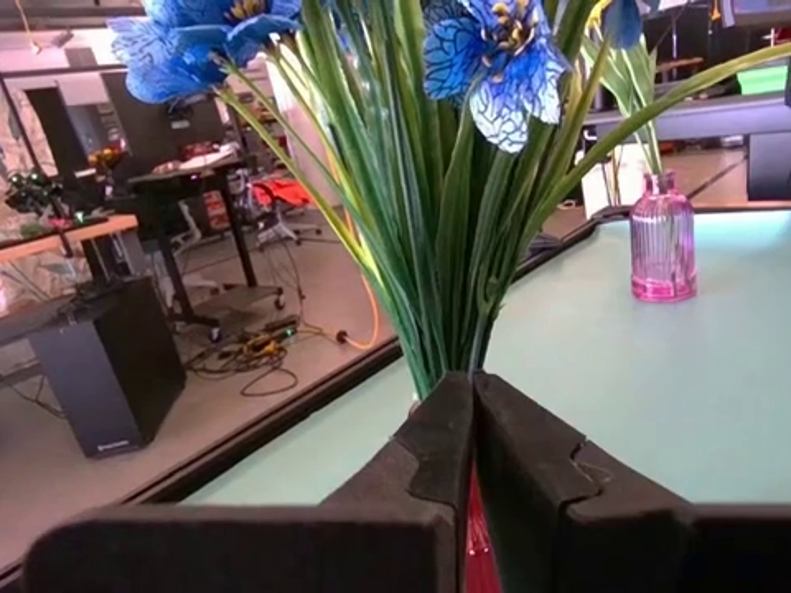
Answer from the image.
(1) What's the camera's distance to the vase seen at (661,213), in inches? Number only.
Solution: 20.8
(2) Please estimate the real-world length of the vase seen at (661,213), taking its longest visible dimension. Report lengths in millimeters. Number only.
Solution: 128
